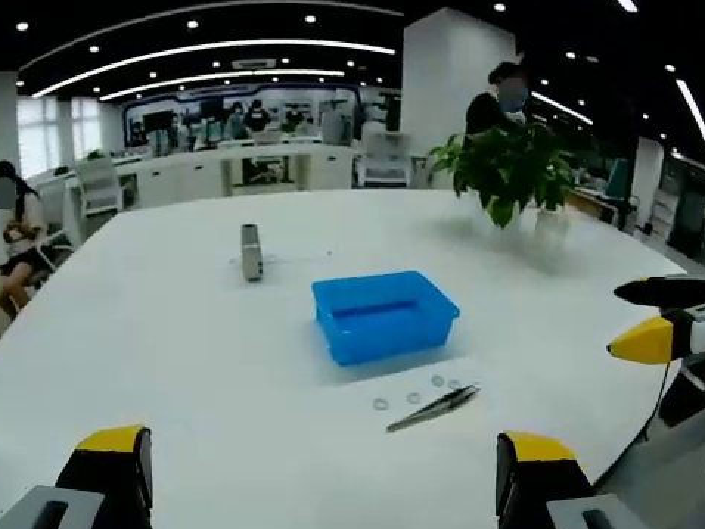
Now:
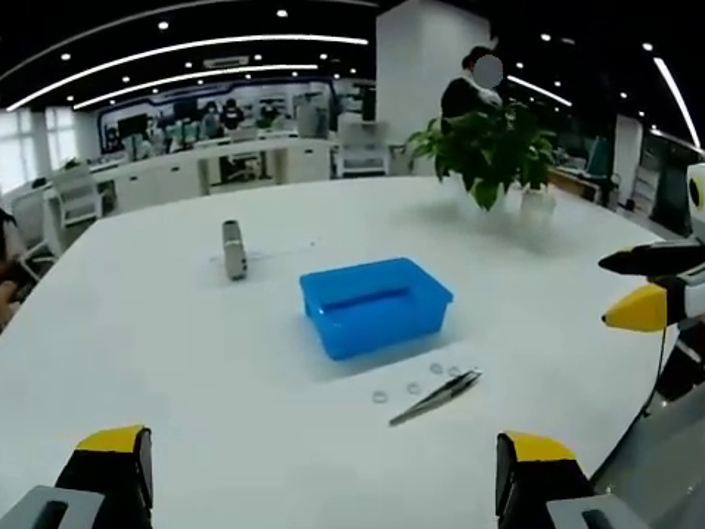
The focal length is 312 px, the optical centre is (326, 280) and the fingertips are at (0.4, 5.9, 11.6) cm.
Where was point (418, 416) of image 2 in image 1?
[415, 425]
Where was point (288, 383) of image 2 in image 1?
[295, 386]
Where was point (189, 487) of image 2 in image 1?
[192, 480]
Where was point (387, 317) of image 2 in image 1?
[394, 328]
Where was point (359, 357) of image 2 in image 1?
[365, 364]
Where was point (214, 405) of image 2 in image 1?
[221, 402]
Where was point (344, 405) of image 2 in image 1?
[347, 411]
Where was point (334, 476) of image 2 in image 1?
[332, 477]
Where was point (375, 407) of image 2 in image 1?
[375, 413]
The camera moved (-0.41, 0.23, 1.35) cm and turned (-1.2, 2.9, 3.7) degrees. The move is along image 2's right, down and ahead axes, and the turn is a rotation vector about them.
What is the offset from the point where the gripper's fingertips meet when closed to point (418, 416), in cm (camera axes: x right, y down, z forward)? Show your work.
Same point in image 1: (415, 425)
Lens distortion: too large to triangulate
Depth ≈ 27.4 cm
Right of the camera ≈ 9.0 cm
Down from the camera ≈ 13.3 cm
Offset = (right, down, depth) − fingertips = (9.0, 13.3, 27.4) − (0.4, 5.9, 11.6) = (8.6, 7.4, 15.8) cm
Between the fingers? no
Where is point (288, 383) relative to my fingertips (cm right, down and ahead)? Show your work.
Same point in image 1: (295, 386)
Lens distortion: small
Without the rotation = (295, 386) rotated by (1.2, -2.9, -3.7) degrees = (286, 382)
Parallax in x = 286 − 288 = -2 px, too small to triangulate
Depth ≈ 31.7 cm
Right of the camera ≈ -4.0 cm
Down from the camera ≈ 10.9 cm
Offset = (right, down, depth) − fingertips = (-4.0, 10.9, 31.7) − (0.4, 5.9, 11.6) = (-4.4, 5.0, 20.1) cm
Between the fingers? no
